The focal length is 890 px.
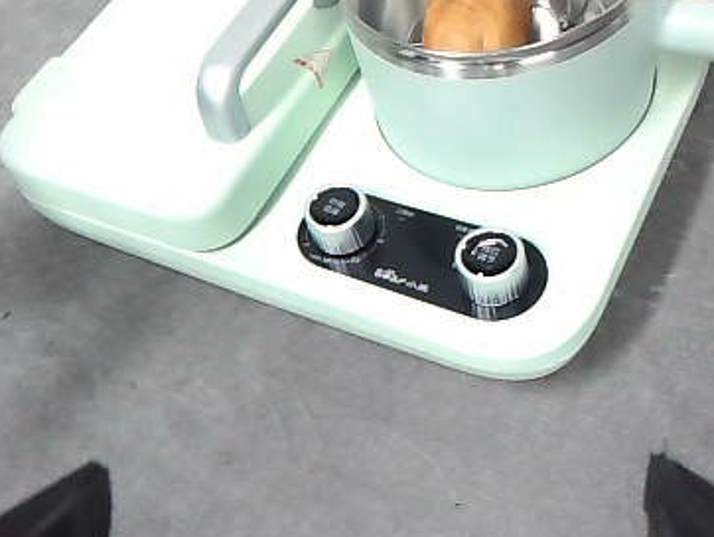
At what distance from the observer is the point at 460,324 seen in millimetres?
415

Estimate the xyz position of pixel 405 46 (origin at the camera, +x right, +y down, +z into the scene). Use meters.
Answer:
(0.022, -0.100, 0.402)

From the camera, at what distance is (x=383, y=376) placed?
18.56 inches

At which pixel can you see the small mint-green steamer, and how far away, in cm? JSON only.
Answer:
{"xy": [509, 101], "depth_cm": 40.3}

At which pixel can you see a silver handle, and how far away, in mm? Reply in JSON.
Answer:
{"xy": [247, 46], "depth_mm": 459}

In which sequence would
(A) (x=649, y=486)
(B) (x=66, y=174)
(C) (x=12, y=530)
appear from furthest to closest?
(B) (x=66, y=174), (A) (x=649, y=486), (C) (x=12, y=530)

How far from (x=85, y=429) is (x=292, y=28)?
9.80 inches

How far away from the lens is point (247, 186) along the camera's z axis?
466mm

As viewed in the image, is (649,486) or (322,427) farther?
(322,427)

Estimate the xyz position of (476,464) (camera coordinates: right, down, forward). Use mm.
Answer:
(58, 96, 431)

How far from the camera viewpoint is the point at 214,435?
47.3 centimetres

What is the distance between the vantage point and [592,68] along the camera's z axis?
1.308 feet

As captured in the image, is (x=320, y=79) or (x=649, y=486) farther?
(x=320, y=79)

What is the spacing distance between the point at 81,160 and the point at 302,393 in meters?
0.176

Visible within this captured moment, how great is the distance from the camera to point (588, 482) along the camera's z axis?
414mm

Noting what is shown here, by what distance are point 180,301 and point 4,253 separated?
5.51 inches

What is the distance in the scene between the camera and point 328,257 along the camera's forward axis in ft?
1.486

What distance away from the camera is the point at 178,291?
1.761 ft

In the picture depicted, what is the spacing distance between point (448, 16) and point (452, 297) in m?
0.133
